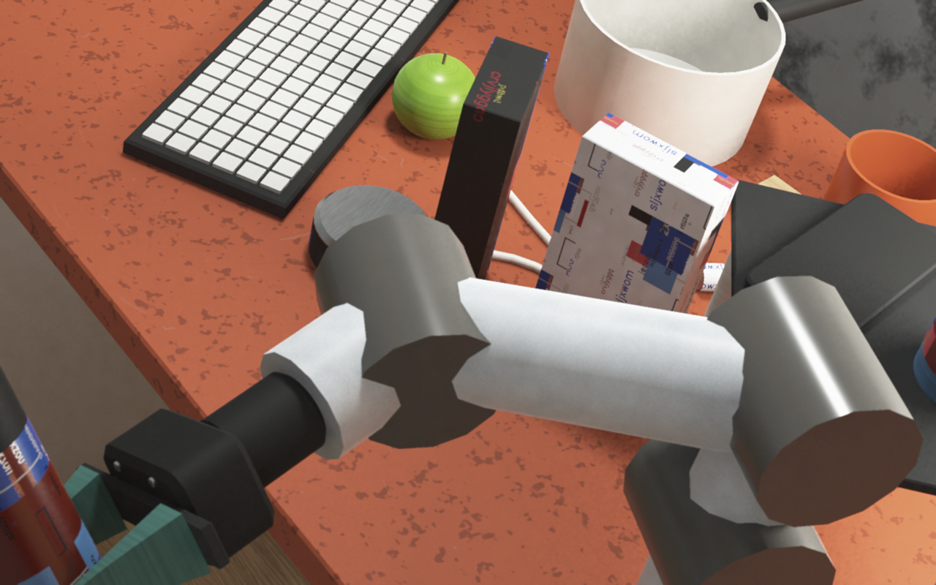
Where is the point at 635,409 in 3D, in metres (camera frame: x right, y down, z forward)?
(0.077, 0.054, 0.800)

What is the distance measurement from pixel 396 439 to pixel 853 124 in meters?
1.113

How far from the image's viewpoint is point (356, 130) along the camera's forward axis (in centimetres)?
133.8

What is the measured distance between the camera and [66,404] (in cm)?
198.8

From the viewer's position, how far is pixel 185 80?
131.7 cm

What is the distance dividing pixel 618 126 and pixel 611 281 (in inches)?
4.01

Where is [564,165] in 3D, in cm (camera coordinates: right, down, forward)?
(7.6, -9.9, 135.9)

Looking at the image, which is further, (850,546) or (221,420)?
(850,546)

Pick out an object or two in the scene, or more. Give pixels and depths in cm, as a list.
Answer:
- box [635,221]: 108.4 cm

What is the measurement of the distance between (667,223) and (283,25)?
45.4 cm

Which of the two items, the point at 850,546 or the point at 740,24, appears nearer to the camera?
the point at 850,546

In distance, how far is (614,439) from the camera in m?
1.146

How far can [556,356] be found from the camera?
0.806 meters

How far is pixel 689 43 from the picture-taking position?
1487 millimetres

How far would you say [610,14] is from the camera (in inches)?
57.64

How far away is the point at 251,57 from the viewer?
1.351 metres

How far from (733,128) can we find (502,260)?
0.811ft
